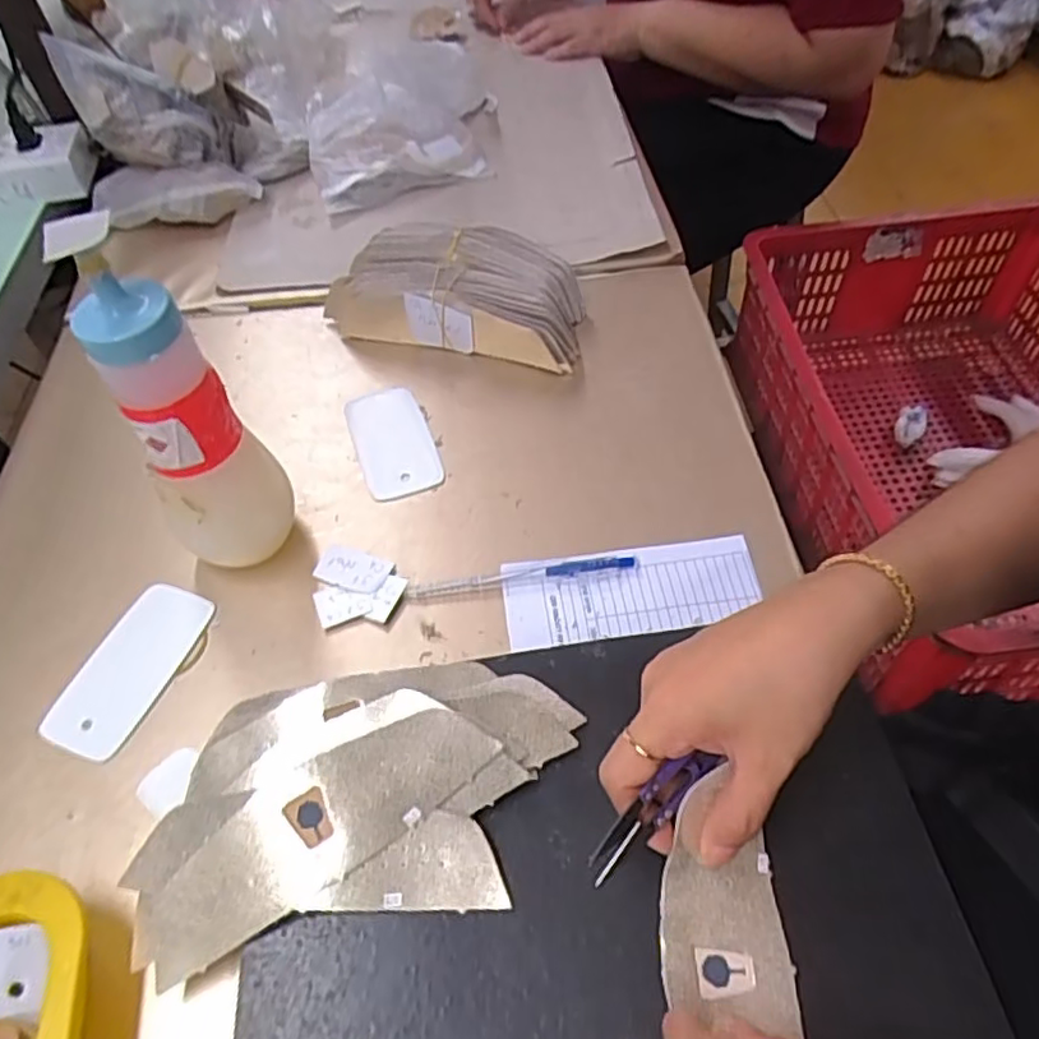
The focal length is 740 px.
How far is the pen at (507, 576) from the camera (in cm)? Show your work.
Opposite edges: (406, 595), (636, 558)
Actual span parallel to the image plane ≈ 14.1 cm
Apparent span = √((636 - 406)² + (595 - 558)²) = 233 px
Depth = focal length × actual span / apparent span = 740 × 14.1 / 233 = 44.8 cm
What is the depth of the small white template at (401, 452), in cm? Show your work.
Opposite edges: (377, 392), (411, 495)
Actual span parallel to the image plane ≈ 7.7 cm
Apparent span = √((411 - 377)² + (495 - 392)²) = 108 px
Depth = focal length × actual span / apparent span = 740 × 7.7 / 108 = 52.8 cm
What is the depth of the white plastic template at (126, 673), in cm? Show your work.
Opposite edges: (188, 591), (67, 752)
Actual span parallel to the image plane ≈ 11.5 cm
Apparent span = √((188 - 67)² + (752 - 591)²) = 201 px
Depth = focal length × actual span / apparent span = 740 × 11.5 / 201 = 42.3 cm
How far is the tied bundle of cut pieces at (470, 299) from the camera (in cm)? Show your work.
Opposite edges: (328, 289), (578, 331)
Actual span parallel to the image plane ≈ 19.6 cm
Apparent span = √((578 - 328)² + (331 - 289)²) = 254 px
Depth = focal length × actual span / apparent span = 740 × 19.6 / 254 = 57.1 cm
